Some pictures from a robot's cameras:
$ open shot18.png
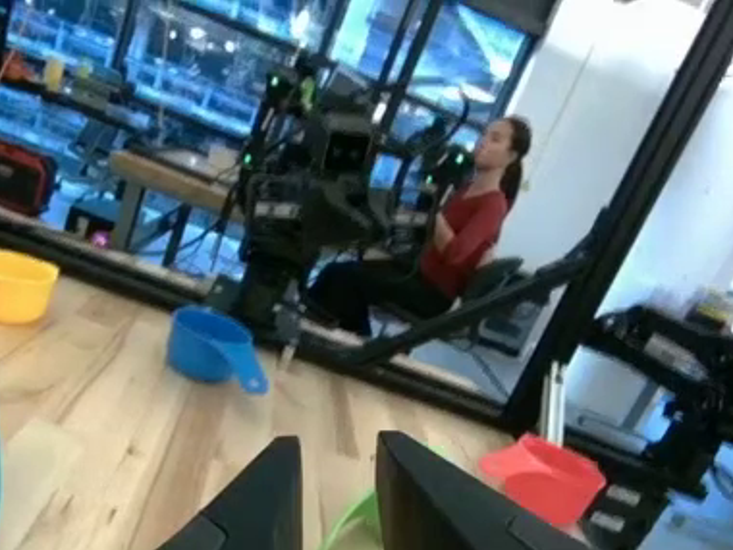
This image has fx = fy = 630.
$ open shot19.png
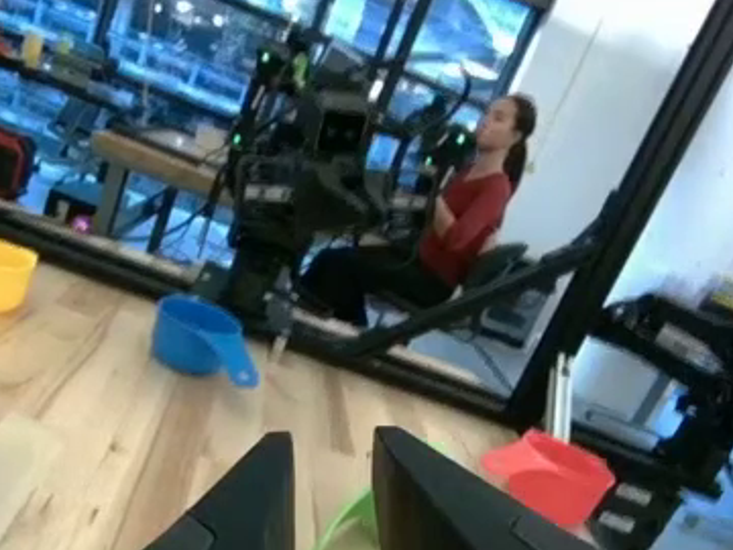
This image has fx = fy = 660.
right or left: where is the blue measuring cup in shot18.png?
left

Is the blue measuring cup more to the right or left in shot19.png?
left

